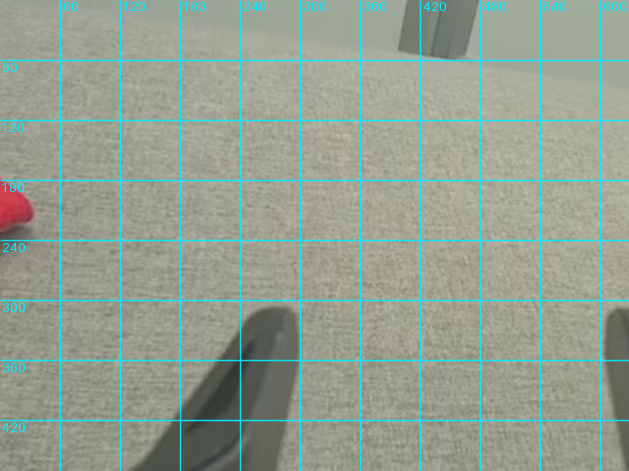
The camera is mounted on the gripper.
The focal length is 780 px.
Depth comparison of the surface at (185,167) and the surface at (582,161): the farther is the surface at (582,161).
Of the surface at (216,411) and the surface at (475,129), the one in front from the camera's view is the surface at (216,411).
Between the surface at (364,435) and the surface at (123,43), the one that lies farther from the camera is the surface at (123,43).
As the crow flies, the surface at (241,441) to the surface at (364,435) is 11.6 cm.
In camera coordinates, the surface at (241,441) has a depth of 8.1 cm.
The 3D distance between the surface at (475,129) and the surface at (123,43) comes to 16.6 cm.
